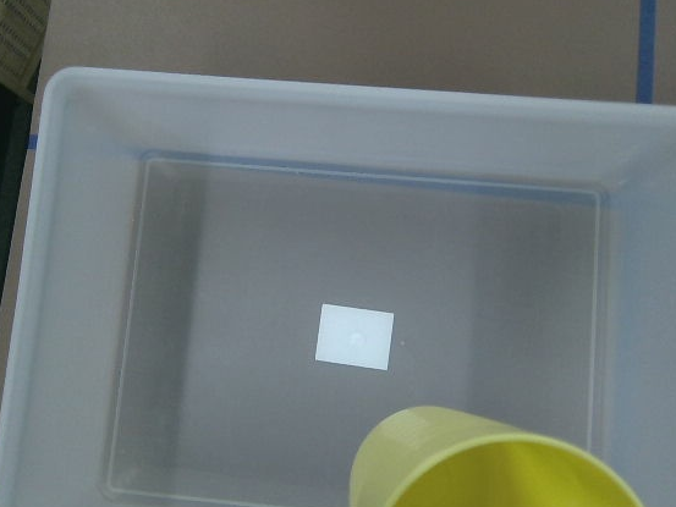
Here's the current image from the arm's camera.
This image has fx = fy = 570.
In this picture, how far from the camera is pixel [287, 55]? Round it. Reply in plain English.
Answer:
Pixel [287, 55] sits about 38 centimeters away.
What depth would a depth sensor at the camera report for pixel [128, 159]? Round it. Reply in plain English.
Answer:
36 centimeters from the camera.
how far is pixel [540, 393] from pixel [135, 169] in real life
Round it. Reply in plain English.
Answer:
Looks like 29 centimeters.
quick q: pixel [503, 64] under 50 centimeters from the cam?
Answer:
Yes.
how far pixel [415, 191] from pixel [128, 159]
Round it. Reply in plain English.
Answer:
roughly 18 centimeters
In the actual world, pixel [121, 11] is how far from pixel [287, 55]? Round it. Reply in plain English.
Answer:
About 12 centimeters.
